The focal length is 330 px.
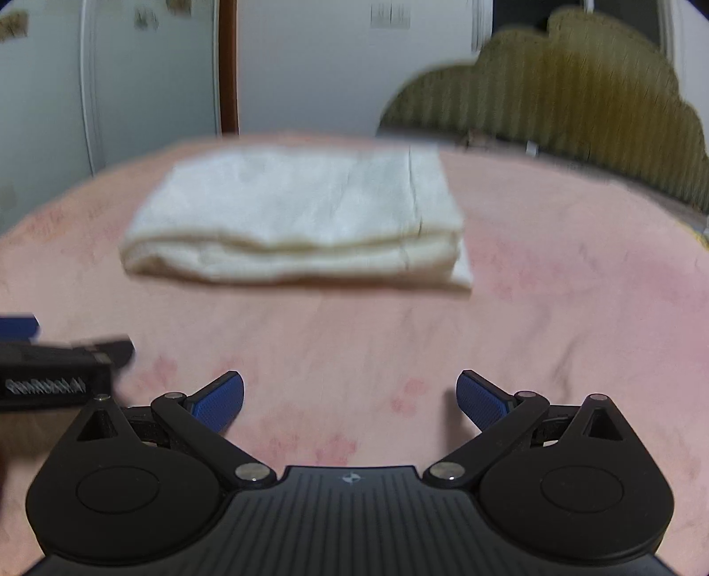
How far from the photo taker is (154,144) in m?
1.030

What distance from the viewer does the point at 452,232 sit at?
0.683 feet

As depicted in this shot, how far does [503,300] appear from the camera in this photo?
215 mm

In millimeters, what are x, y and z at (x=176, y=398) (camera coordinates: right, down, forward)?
(-51, 29, 83)

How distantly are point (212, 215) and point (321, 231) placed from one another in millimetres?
88

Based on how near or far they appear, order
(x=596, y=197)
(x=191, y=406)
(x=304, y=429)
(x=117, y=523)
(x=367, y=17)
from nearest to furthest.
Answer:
(x=117, y=523), (x=191, y=406), (x=304, y=429), (x=596, y=197), (x=367, y=17)

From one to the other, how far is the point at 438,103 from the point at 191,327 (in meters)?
1.464

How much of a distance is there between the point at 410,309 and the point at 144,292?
0.620 ft

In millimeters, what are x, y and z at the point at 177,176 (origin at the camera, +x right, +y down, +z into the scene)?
(-166, -116, 266)

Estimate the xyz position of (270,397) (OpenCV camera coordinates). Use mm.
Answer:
(-39, 46, 147)

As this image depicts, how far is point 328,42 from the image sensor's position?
1.212 metres

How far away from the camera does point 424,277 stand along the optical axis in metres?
0.214

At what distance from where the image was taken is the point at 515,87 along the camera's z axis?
1.111 metres

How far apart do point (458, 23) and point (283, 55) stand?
84.8 centimetres

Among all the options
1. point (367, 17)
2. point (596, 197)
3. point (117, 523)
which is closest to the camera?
point (117, 523)

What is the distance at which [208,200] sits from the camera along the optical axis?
10.08 inches

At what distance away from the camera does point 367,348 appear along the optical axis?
0.175 meters

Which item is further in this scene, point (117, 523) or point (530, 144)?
point (530, 144)

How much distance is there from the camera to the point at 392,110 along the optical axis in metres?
1.315

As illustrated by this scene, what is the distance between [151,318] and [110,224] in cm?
22.4

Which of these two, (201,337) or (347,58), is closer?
(201,337)

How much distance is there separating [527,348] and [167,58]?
1529 mm
